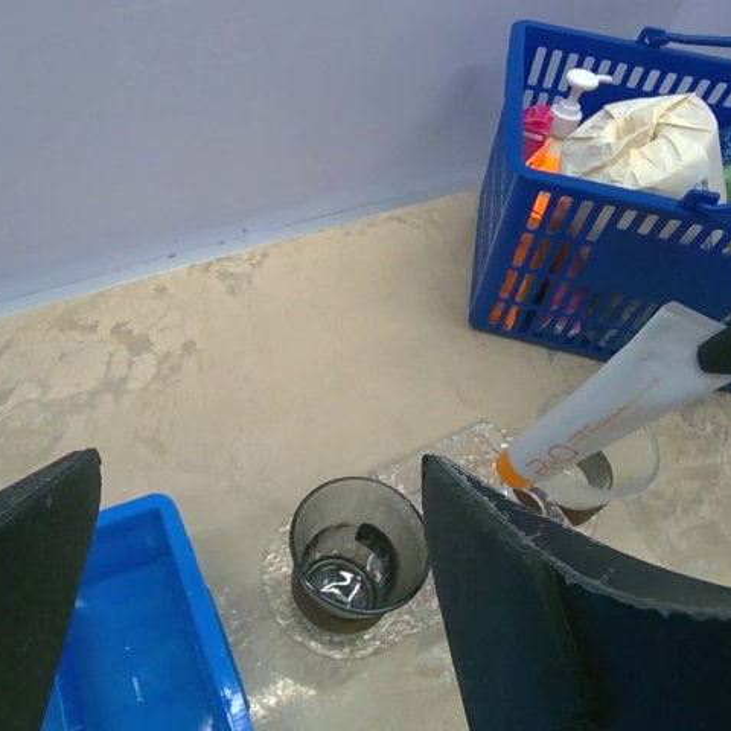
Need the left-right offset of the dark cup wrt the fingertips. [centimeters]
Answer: 5.5 right
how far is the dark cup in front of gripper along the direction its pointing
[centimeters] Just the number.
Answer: 9.8
